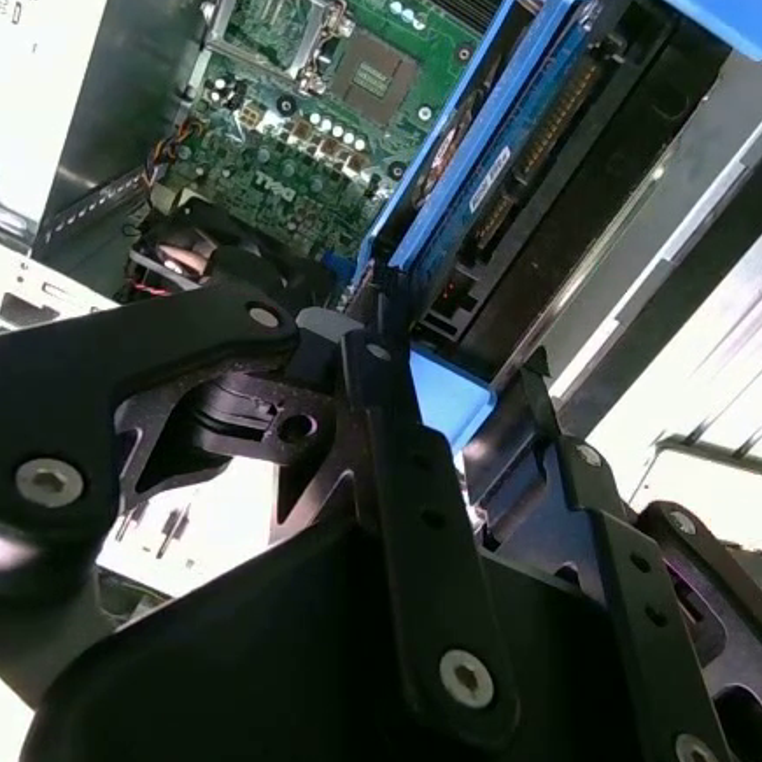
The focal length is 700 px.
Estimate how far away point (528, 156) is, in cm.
13.0
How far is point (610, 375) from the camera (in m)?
0.30
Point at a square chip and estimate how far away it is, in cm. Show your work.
Position in the image: (373, 79)
Endpoints: (340, 60), (406, 97)
Size in pixels = sqrt((406 - 340)^2 + (97 - 60)^2) = 76 px
Real size ≈ 4.2 cm
Depth = focal length * real size / size in pixels = 700 * 4.2 / 76 = 38.7 cm
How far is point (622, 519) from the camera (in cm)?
11.3
